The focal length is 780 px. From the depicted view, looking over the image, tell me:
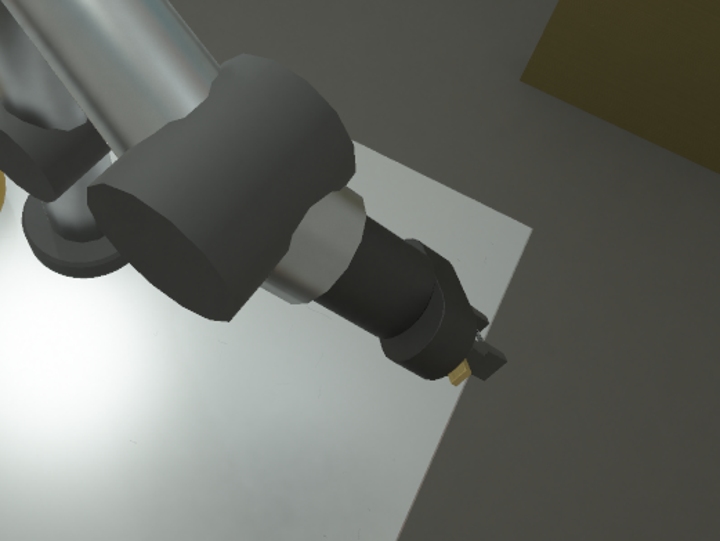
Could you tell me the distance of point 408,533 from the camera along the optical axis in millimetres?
1607

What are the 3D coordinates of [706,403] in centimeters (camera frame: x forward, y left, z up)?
(183.3, -80.0, -30.5)

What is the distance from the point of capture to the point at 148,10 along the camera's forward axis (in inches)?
16.23

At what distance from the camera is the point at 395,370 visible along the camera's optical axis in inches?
33.50

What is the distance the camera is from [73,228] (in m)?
0.798

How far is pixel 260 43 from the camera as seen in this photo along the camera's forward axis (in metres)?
2.115

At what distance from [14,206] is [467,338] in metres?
0.611

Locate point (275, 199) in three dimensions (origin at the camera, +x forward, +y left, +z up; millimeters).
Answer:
(390, 42, 36)

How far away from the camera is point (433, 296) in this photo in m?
0.477

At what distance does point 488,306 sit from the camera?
90.1 centimetres

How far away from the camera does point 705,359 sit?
1.883 m

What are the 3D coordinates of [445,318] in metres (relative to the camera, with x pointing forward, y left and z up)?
(0.464, -0.050, -0.028)

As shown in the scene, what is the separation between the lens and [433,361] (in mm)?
471
